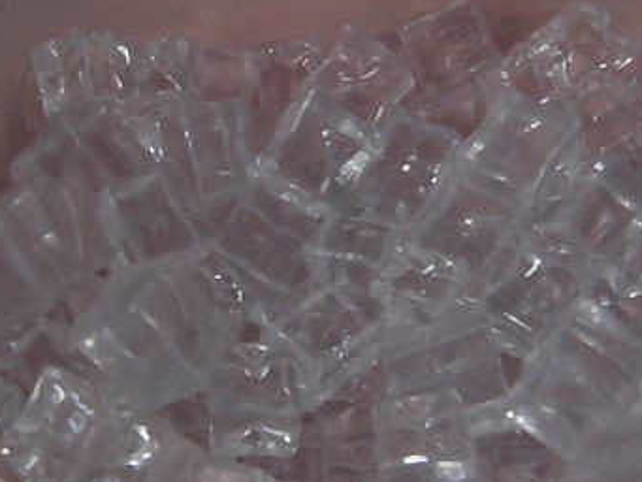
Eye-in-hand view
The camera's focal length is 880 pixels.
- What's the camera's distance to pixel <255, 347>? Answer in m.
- 0.180 m
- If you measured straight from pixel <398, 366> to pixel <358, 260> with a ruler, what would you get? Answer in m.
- 0.027 m
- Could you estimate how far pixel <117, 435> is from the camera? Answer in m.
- 0.155 m
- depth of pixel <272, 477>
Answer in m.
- 0.167 m
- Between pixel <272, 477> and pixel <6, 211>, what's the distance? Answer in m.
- 0.076 m
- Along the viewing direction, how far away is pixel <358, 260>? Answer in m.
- 0.192 m
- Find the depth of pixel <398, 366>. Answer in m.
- 0.175 m
